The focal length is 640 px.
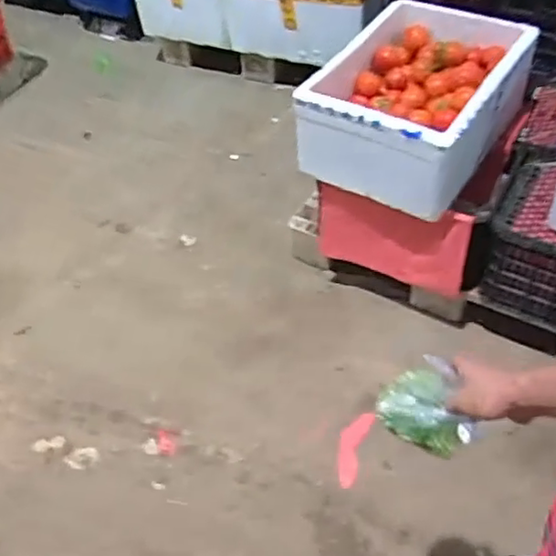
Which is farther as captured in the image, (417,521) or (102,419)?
(102,419)

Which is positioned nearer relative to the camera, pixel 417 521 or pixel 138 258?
pixel 417 521

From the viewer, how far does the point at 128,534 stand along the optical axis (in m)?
1.509

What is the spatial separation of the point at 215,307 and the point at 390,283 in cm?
53.7

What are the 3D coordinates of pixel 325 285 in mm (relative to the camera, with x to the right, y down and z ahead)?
(145, 22, 1948)

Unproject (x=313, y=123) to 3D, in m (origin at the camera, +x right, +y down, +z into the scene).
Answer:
(0.083, -0.359, 1.483)

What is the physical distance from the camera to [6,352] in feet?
6.178

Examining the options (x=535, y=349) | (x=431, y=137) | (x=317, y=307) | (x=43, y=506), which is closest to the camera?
(x=431, y=137)

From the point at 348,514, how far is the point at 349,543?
0.209ft

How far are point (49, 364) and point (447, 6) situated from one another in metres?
1.503

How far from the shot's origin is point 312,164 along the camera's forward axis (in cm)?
155.4

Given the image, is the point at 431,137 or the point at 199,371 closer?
the point at 431,137

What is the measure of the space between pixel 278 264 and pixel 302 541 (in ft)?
3.014

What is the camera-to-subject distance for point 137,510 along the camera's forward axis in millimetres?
1544

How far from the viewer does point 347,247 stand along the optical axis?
174.6cm

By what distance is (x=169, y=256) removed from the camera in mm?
2128

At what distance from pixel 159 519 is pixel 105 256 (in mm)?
894

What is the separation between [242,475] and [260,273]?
71.5 centimetres

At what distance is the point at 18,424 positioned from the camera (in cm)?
171.6

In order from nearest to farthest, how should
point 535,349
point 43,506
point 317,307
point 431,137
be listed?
point 431,137
point 43,506
point 535,349
point 317,307

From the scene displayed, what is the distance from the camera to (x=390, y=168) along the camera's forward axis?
149.1cm

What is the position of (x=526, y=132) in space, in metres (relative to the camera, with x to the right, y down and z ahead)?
(0.682, -0.399, 1.748)

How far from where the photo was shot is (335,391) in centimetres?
172.2
